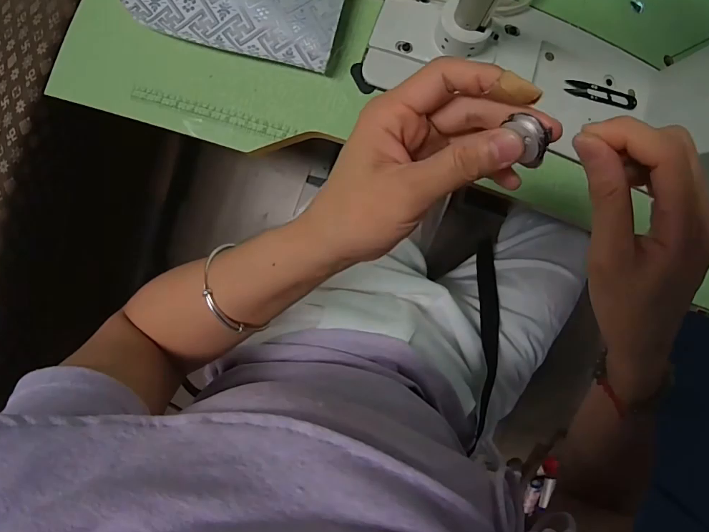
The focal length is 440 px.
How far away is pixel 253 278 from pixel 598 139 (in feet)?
0.667

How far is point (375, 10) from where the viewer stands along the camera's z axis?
18.47 inches

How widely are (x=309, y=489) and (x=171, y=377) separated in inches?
7.12

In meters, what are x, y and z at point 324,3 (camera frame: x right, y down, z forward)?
(-0.037, -0.290, 0.427)

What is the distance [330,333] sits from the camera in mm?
405

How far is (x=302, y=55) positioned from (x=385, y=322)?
300mm

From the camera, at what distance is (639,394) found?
0.660 ft

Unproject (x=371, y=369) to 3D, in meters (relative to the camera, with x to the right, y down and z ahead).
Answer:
(0.015, 0.092, 0.384)

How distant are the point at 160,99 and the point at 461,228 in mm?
930

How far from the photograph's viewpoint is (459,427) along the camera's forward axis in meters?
0.405

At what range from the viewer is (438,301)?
479 mm

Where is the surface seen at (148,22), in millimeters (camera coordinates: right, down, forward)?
(-251, -280, 421)

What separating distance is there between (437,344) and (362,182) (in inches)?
10.49

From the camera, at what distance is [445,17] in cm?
41.6

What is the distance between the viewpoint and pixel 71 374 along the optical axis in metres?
0.225

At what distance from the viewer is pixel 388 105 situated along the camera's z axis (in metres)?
0.199

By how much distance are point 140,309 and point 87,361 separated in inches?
2.48

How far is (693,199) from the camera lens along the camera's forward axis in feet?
0.451
